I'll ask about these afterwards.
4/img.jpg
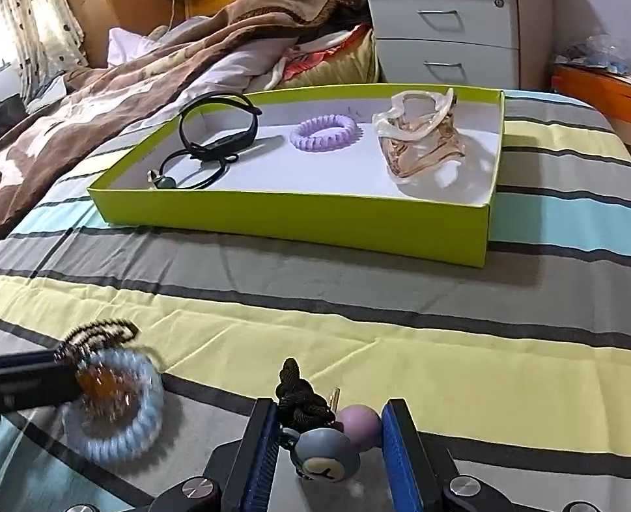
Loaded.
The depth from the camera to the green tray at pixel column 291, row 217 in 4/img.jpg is 197 mm.
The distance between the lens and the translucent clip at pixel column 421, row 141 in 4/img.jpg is 200 mm.
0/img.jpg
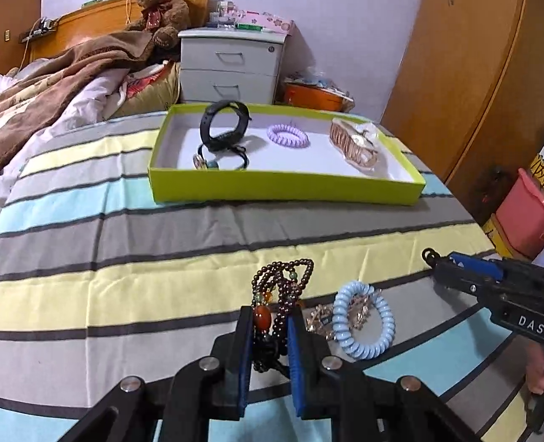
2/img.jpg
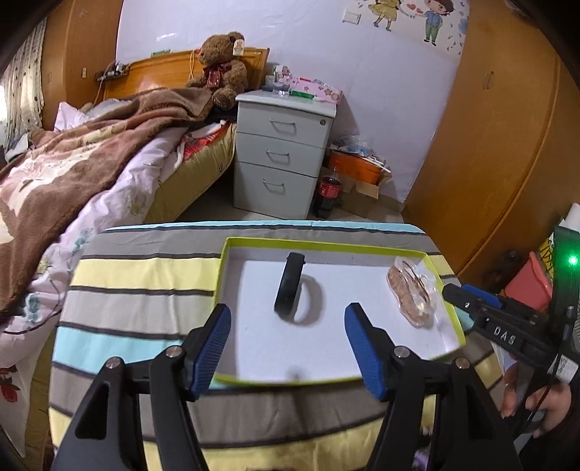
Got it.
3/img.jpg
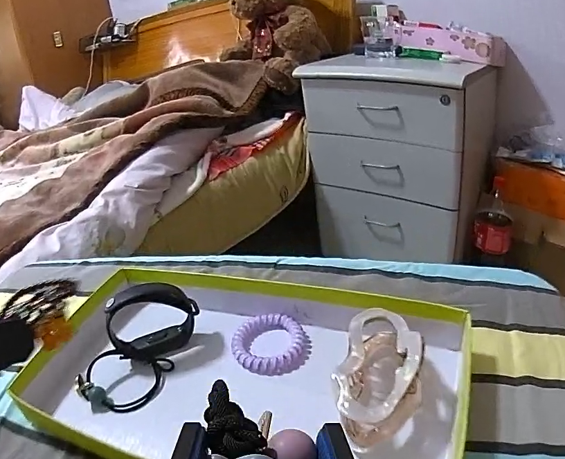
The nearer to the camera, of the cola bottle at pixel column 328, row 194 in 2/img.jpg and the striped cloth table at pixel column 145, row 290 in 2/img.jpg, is the striped cloth table.
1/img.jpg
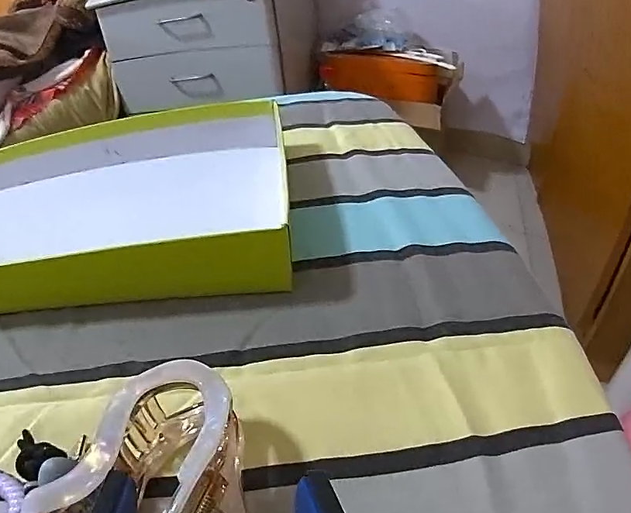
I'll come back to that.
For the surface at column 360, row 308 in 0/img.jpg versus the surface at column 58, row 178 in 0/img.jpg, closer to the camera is the surface at column 360, row 308 in 0/img.jpg.
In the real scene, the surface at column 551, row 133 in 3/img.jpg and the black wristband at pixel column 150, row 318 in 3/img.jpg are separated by 1166 mm, point to point.
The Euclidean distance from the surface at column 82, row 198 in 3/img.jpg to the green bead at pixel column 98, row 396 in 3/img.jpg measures 634 mm.
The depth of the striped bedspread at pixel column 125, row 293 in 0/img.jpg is 145 mm.
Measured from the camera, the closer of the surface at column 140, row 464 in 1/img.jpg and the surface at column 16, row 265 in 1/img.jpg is the surface at column 140, row 464 in 1/img.jpg.
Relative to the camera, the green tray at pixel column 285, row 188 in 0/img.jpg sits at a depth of 220 mm.
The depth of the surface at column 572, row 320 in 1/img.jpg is 787 mm.
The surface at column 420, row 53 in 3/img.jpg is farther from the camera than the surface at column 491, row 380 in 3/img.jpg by 784 mm.
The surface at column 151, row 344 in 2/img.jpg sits 170 mm from the camera.
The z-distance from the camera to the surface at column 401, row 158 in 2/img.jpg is 1168 mm.
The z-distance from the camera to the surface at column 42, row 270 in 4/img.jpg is 266 mm.
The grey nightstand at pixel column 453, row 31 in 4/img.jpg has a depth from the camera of 802 mm.
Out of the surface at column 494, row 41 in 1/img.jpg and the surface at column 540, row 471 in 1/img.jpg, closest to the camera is the surface at column 540, row 471 in 1/img.jpg.
